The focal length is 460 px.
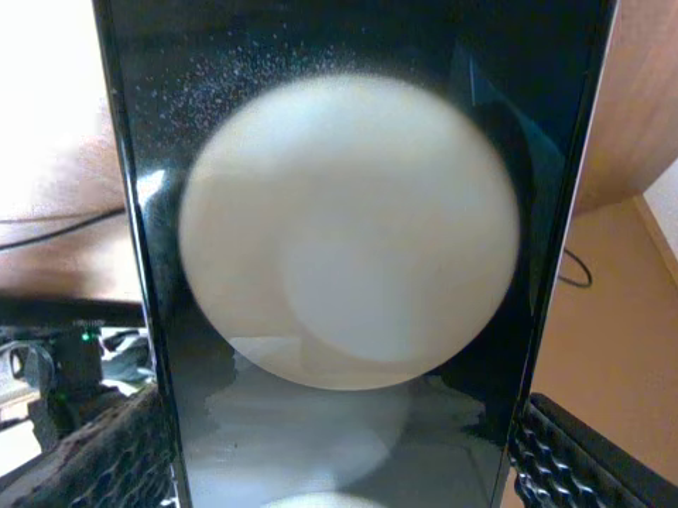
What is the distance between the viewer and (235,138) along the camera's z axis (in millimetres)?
71

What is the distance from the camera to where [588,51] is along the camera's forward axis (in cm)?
6.6

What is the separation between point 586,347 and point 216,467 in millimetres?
852

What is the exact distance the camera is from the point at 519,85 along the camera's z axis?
68mm

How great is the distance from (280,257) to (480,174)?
1.40 inches

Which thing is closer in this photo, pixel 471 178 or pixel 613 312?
pixel 471 178

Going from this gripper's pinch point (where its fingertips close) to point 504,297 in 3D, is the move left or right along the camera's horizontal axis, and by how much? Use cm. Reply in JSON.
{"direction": "right", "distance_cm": 2.8}

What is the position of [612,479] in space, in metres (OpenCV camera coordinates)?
(0.038, 0.031, 0.062)

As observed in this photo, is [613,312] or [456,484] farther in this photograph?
[613,312]

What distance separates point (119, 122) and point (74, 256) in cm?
37.6

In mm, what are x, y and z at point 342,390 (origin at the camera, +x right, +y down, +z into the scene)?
(1, 26, 87)

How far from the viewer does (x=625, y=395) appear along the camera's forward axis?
75.9 centimetres

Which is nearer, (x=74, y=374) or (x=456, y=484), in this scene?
(x=456, y=484)

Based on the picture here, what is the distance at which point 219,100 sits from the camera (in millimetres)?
69

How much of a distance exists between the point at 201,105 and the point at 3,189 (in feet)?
0.914

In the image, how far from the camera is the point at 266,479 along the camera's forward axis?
3.78 inches

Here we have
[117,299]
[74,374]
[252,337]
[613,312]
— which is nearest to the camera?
[252,337]

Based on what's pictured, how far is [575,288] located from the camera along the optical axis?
0.836 metres

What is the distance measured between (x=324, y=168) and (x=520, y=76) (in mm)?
33

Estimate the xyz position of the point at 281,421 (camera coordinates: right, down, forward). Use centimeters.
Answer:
(-1.1, 3.3, 9.0)

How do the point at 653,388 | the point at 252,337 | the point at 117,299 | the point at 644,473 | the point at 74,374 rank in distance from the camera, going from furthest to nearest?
the point at 653,388, the point at 117,299, the point at 74,374, the point at 252,337, the point at 644,473

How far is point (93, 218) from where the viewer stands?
13.48 inches

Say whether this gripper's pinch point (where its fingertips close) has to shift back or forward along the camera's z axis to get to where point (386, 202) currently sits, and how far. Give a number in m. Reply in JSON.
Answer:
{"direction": "back", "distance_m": 0.021}

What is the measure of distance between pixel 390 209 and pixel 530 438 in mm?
54

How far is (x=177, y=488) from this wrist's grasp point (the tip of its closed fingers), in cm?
4.0

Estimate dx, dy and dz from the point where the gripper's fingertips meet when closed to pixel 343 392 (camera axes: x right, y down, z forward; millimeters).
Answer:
(-1, -7, -8)

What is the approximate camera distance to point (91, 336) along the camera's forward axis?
20.47 inches
